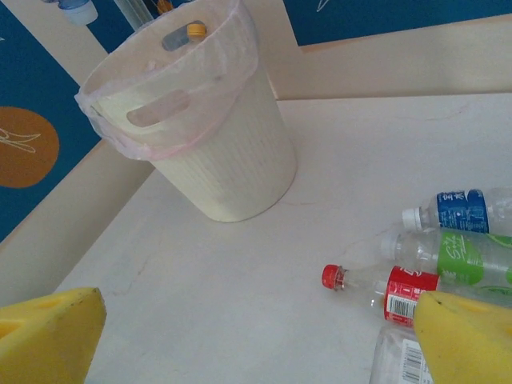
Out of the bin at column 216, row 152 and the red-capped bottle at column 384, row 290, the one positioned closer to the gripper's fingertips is the red-capped bottle.
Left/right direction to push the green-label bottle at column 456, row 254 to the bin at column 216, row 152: left.
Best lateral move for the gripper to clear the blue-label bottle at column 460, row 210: left.
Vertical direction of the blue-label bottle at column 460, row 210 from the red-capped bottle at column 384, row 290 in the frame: up
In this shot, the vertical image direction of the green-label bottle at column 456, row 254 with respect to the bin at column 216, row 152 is down.
